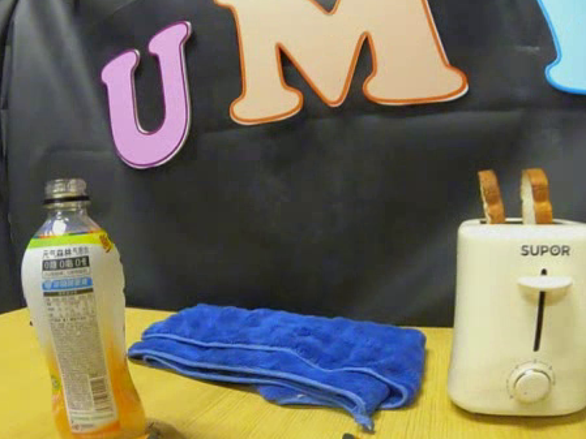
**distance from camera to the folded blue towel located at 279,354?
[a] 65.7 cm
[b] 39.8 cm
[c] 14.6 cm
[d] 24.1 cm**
b

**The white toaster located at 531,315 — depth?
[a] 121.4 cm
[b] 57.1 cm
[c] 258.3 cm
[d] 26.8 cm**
d

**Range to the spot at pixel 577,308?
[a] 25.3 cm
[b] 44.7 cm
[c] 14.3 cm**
a

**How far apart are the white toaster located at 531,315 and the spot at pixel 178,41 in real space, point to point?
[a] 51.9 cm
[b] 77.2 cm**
b

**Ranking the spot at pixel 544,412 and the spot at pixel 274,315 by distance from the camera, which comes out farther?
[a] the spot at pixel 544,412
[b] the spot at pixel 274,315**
b

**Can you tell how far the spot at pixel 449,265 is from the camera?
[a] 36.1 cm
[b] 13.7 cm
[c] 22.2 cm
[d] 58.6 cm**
d

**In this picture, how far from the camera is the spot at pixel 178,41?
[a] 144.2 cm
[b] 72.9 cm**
b

